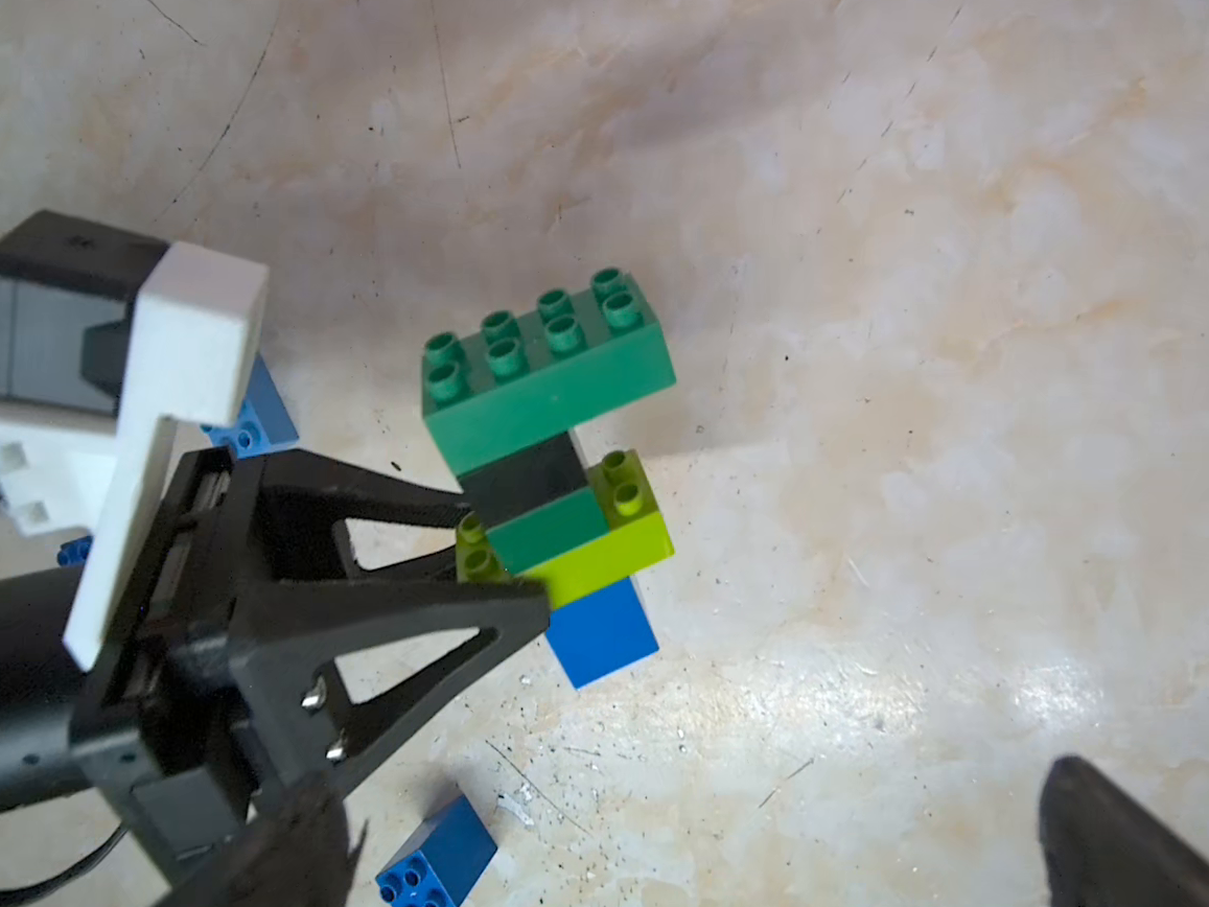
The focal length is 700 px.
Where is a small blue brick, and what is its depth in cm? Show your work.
Location: (438, 864)
Edges: (408, 840), (466, 896)
Size in pixels = √((466 − 408)² + (896 − 840)²) = 81 px
True size ≈ 3.7 cm
Distance from the camera = focal length × true size ÷ size in pixels = 700 × 3.7 ÷ 81 = 32.0 cm
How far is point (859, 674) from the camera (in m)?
0.308
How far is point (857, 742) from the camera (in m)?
0.311
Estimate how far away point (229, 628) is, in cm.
17.2
